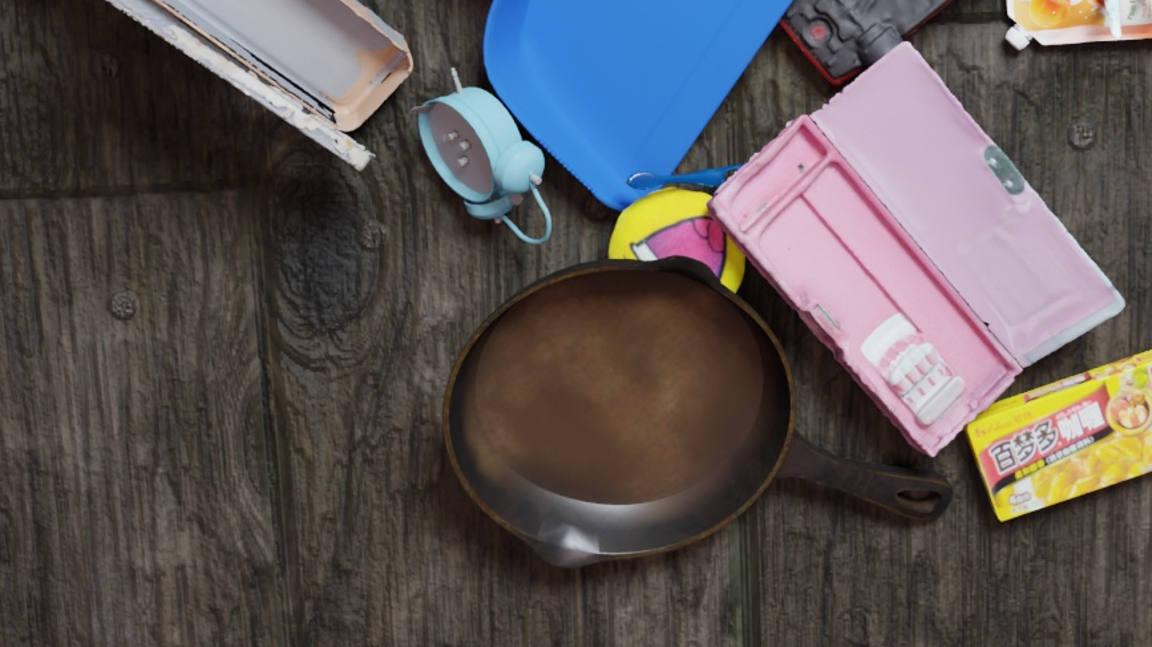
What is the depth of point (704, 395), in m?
0.801
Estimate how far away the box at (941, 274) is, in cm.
80.5
